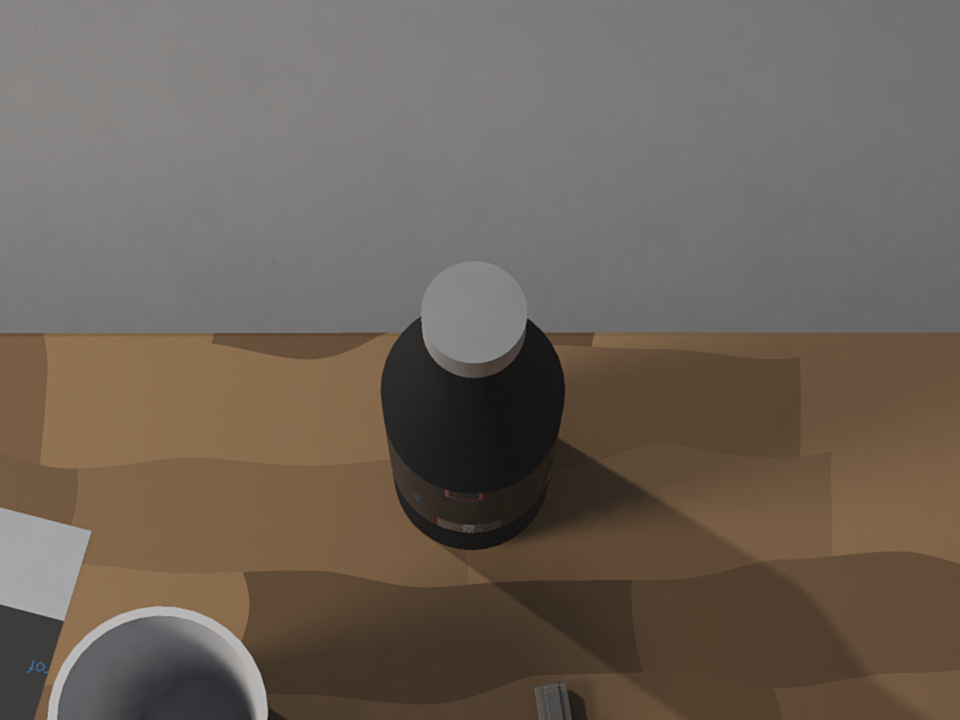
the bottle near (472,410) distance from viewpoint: 654 mm.
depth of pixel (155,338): 842 mm.
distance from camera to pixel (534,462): 700 mm.
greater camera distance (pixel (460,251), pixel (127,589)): Pixel (460,251).
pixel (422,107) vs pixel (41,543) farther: Pixel (422,107).
